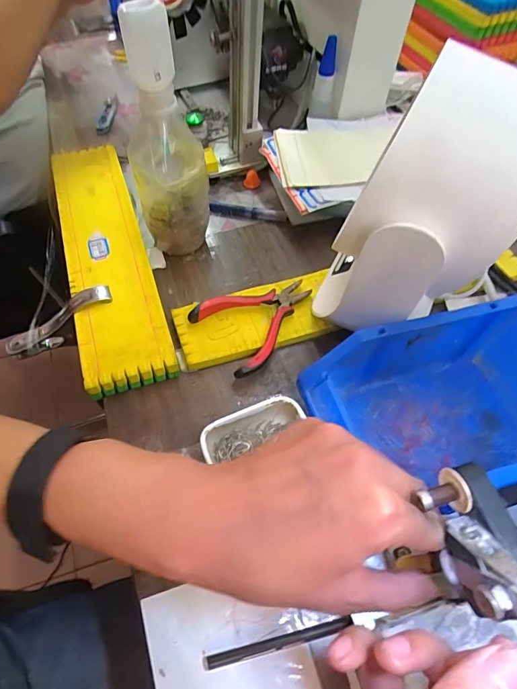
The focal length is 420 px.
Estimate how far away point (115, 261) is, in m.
0.440
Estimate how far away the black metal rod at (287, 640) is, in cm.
26.4
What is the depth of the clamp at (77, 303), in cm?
40.7
